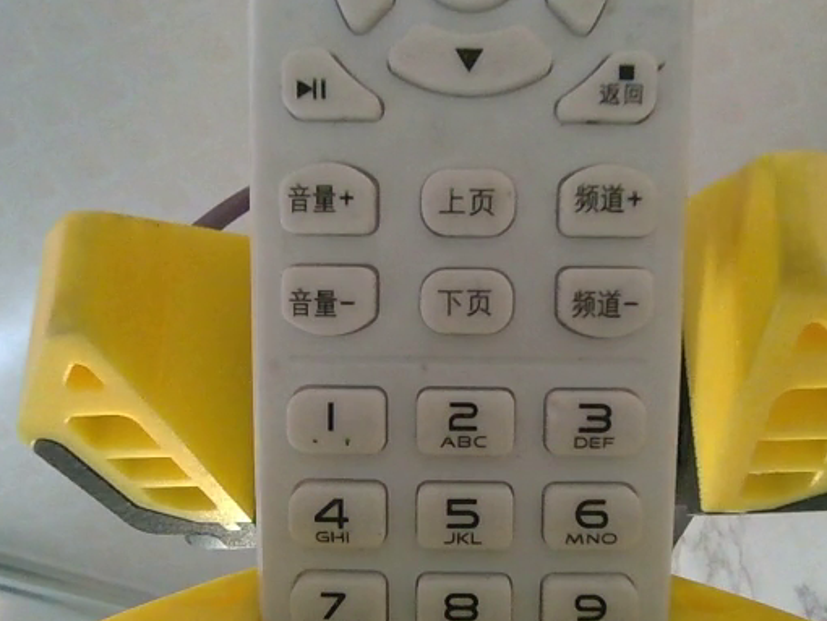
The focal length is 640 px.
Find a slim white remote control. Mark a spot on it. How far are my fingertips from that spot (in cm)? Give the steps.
Where the fingertips would meet: at (461, 605), depth ≈ 9.3 cm
Slim white remote control: at (469, 190), depth ≈ 6.7 cm
Forward = object depth - fingertip depth = 6.7 - 9.3 = -2.6 cm
Right of the fingertips ≈ 0.1 cm
Down from the fingertips ≈ -5.4 cm
Straight-line distance = √(forward² + right² + down²) = √((-2.6)² + 0.1² + (-5.4)²) = 6.0 cm
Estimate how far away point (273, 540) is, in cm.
7.1
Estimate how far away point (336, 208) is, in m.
0.068
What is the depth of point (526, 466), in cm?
7.0
